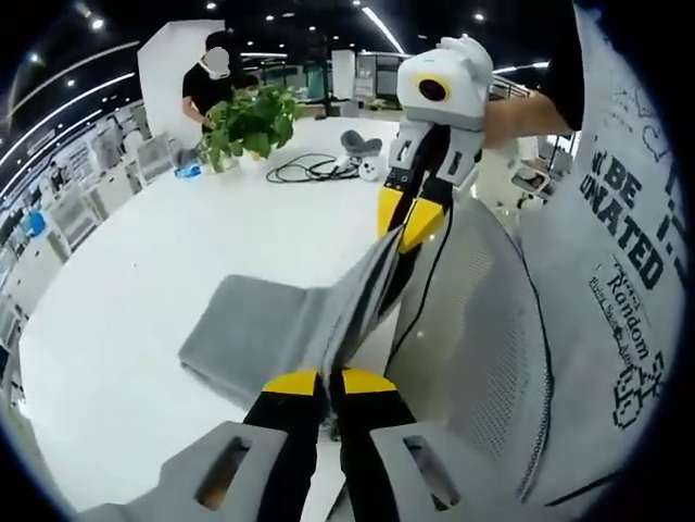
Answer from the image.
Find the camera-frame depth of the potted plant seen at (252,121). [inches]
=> 22.6 in
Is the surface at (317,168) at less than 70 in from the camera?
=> yes
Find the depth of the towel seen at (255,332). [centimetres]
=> 30.7 cm
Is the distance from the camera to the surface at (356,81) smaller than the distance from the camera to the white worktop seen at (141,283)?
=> no
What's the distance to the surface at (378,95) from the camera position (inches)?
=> 185.9 in
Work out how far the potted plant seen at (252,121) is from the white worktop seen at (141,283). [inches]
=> 21.7 in
